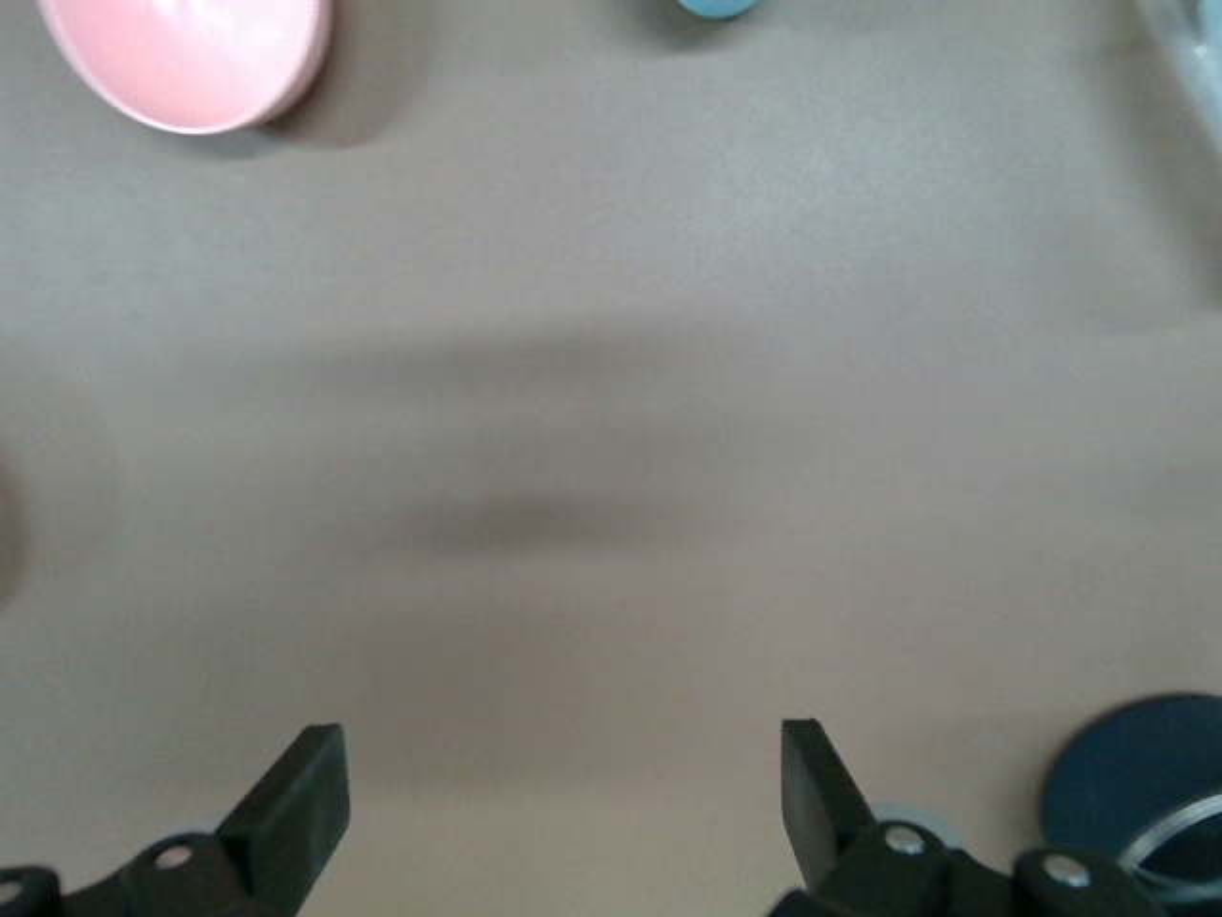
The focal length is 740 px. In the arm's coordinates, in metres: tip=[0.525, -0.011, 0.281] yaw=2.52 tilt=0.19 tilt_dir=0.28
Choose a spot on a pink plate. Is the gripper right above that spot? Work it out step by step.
Pink plate: at (180, 65)
Going straight down, the gripper lands at: (647, 439)
Gap right in the image ~ -0.248 m
Gap up in the image ~ 0.206 m
Image right, in the arm's axes = (cos(yaw), sin(yaw)) = (cos(2.52), sin(2.52)) = (-0.813, 0.582)
Image up, in the arm's axes = (-sin(yaw), cos(yaw)) = (-0.582, -0.813)
Move = gap right * image right + gap up * image up = -0.248 * (-0.813, 0.582) + 0.206 * (-0.582, -0.813) = (0.082, -0.312) m
Target = tip + move = (0.525, -0.011) + (0.082, -0.312) = (0.607, -0.323) m
Distance to move = sqrt(0.082**2 + (-0.312)**2) = 0.323 m
Lined up (within 0.02 m)? 0.323 >= 0.02, so no
